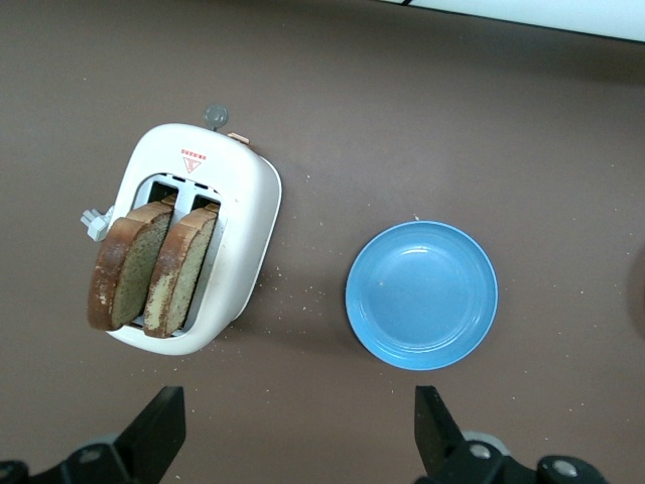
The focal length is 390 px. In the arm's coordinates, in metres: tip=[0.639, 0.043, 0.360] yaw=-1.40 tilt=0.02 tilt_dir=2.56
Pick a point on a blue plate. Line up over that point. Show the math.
Blue plate: pixel (421, 282)
Spot straight below the gripper: (321, 265)
Gap right in the image ≈ 0.133 m
Gap up in the image ≈ -0.025 m
Image right, in the arm's axes = (cos(yaw), sin(yaw)) = (cos(-1.40), sin(-1.40)) = (0.170, -0.985)
Image up, in the arm's axes = (-sin(yaw), cos(yaw)) = (0.985, 0.170)
Move = gap right · image right + gap up · image up = 0.133 · (0.170, -0.985) + (-0.025) · (0.985, 0.170) = (-0.002, -0.135) m
Goal = tip + move = (0.639, 0.043) + (-0.002, -0.135) = (0.637, -0.092) m
Length of the move = √((-0.002)² + (-0.135)²) = 0.135 m
Already lined up (within 0.02 m)? 0.135 ≥ 0.02, so no
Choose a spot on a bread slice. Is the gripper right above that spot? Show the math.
Bread slice: pixel (179, 261)
Spot straight below the gripper: (321, 265)
Gap right in the image ≈ -0.101 m
Gap up in the image ≈ 0.040 m
Image right, in the arm's axes = (cos(yaw), sin(yaw)) = (cos(-1.40), sin(-1.40)) = (0.170, -0.985)
Image up, in the arm's axes = (-sin(yaw), cos(yaw)) = (0.985, 0.170)
Move = gap right · image right + gap up · image up = -0.101 · (0.170, -0.985) + 0.040 · (0.985, 0.170) = (0.022, 0.106) m
Goal = tip + move = (0.639, 0.043) + (0.022, 0.106) = (0.661, 0.149) m
Length of the move = √(0.022² + 0.106²) = 0.108 m
Lined up (within 0.02 m)? 0.108 ≥ 0.02, so no
